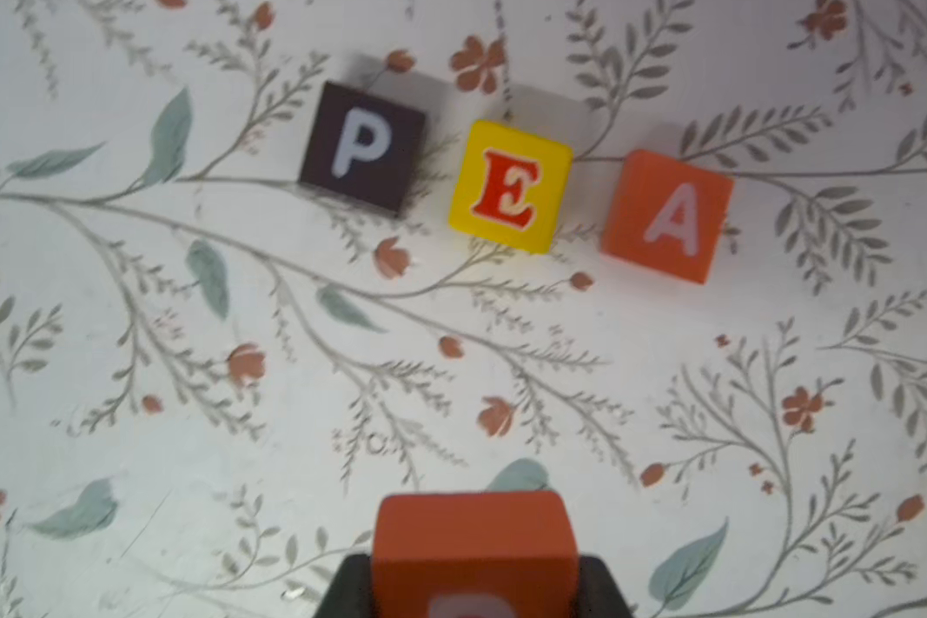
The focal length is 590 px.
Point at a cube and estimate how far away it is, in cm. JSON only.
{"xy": [669, 204], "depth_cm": 16.6}
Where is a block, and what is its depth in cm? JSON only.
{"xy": [473, 556], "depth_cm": 8.1}
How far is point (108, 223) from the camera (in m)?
0.175
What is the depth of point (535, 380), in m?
0.182
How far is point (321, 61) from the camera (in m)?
0.175
